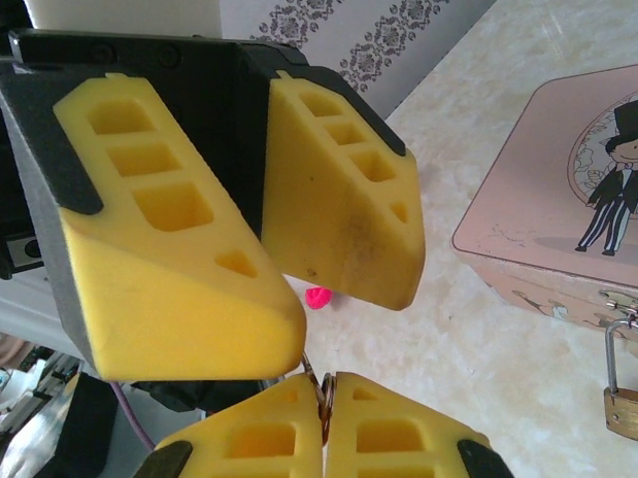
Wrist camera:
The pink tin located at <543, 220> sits 272 mm from the camera.
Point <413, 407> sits 74 mm from the camera.
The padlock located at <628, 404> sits 235 mm from the camera.
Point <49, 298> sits 383 mm from the camera.
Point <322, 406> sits 75 mm from the camera.
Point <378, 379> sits 396 mm from the camera.
